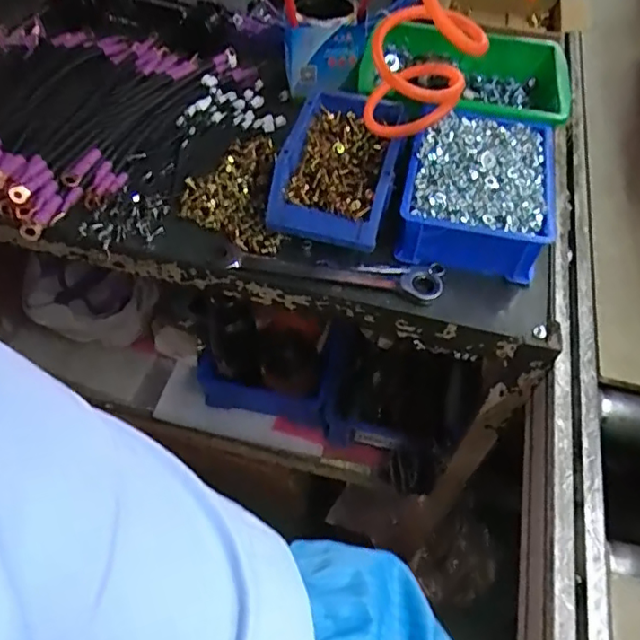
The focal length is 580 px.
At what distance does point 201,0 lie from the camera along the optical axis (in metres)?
0.787

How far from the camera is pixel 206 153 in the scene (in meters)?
0.677

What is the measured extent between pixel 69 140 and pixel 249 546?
1.919 ft

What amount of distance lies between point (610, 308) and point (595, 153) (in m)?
0.263

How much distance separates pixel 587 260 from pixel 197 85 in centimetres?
51.4

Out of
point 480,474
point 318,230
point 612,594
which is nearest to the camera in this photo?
point 612,594

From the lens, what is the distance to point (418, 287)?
0.569 meters

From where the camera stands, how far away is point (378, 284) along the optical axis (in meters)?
0.574

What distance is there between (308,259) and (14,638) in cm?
49.6

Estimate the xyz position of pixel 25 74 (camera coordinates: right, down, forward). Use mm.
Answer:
(-360, -301, 709)

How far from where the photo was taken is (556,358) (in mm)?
536

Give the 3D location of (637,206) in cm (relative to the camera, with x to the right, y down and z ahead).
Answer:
(38.5, -13.7, 70.0)

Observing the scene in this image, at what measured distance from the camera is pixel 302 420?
2.965ft

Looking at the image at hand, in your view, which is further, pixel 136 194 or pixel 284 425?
pixel 284 425

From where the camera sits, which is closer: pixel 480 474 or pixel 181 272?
pixel 181 272

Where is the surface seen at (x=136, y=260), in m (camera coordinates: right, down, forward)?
(-0.186, -0.060, 0.588)

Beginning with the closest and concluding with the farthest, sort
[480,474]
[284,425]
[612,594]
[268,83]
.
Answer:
1. [612,594]
2. [268,83]
3. [284,425]
4. [480,474]

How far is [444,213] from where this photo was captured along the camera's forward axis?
554mm

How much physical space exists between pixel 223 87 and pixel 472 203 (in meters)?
0.372

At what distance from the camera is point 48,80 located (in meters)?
0.660

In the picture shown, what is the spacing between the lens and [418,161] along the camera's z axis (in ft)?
1.952

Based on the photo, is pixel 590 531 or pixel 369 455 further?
pixel 369 455

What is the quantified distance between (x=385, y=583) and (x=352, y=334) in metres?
0.676
